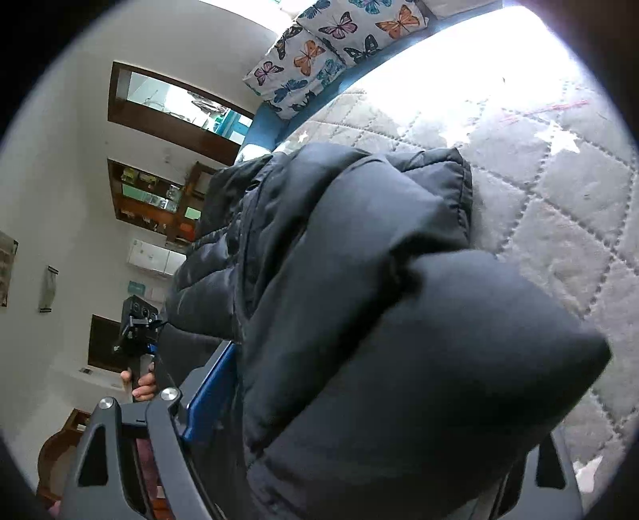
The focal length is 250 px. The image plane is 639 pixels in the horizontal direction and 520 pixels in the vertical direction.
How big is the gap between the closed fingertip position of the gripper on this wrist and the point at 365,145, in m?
0.17

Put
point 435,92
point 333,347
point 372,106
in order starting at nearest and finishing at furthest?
point 333,347 < point 435,92 < point 372,106

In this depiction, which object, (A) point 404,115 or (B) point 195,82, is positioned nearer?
(A) point 404,115

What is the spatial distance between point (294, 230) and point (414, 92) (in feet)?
0.62

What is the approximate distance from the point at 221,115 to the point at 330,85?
1855 mm

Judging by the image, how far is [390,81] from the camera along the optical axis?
20.0cm

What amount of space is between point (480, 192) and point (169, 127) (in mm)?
2431

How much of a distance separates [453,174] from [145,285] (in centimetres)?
395.1

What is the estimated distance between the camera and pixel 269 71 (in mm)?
1004

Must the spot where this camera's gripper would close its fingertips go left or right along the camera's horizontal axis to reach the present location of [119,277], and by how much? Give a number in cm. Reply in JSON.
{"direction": "left", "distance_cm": 301.2}

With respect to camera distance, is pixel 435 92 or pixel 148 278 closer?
pixel 435 92

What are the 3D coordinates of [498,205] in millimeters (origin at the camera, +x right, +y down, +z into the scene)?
(95, -37, 103)

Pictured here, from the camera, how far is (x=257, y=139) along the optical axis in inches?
45.98

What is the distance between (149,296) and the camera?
3.00 m

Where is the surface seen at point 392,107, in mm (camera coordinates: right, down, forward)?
(68, -159, 189)

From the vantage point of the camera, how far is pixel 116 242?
2693 millimetres

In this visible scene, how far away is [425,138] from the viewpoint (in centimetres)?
15.3

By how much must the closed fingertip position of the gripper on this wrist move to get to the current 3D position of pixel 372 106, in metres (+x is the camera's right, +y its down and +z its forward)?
(0.053, -0.212, 0.082)

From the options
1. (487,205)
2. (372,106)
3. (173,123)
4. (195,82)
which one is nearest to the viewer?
(487,205)

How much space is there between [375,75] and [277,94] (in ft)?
4.12

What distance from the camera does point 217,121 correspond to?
2094 millimetres

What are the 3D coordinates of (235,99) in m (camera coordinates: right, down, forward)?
(-0.583, -1.170, 1.274)

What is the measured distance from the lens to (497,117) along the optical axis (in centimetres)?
10.6

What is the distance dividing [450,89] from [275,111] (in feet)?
4.74

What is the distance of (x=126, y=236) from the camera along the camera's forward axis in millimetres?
2797

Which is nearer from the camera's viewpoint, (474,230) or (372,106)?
(474,230)

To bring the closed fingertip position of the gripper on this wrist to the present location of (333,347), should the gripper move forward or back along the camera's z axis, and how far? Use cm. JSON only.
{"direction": "back", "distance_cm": 5.4}
